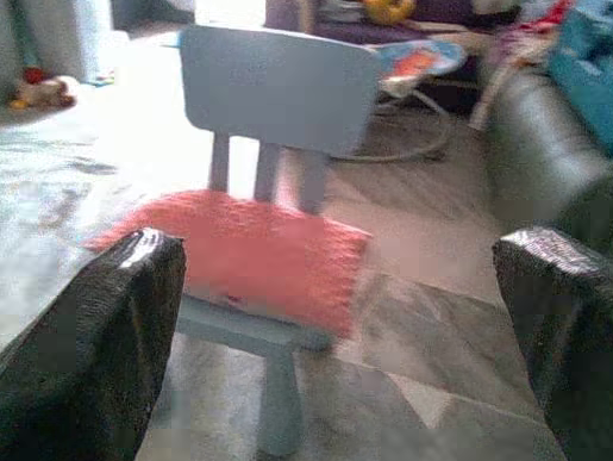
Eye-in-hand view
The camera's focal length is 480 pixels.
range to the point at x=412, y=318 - 115.8cm.
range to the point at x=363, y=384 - 100.1cm.
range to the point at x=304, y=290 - 70.6cm.
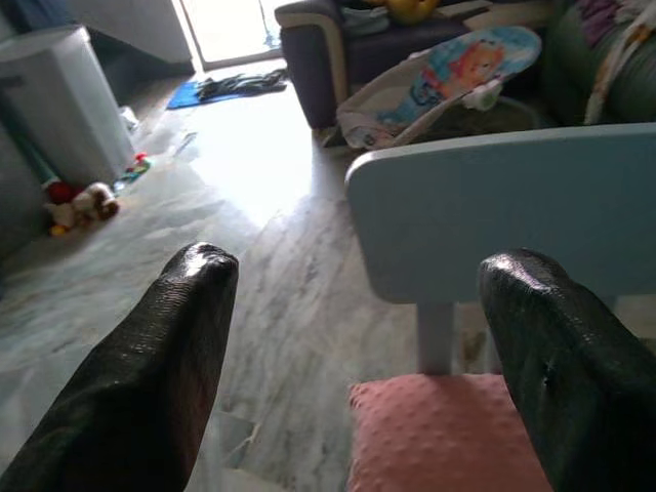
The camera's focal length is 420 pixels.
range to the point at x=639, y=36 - 102.8cm.
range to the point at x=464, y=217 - 42.4cm.
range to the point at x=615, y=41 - 108.1cm.
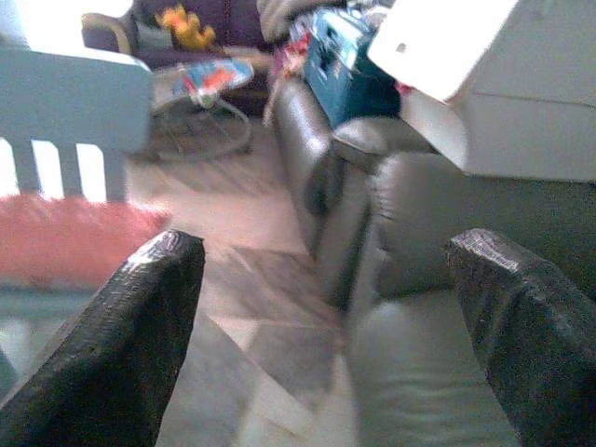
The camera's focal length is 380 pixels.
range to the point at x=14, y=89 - 74.3cm.
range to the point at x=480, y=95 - 51.8cm.
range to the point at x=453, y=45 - 55.2cm.
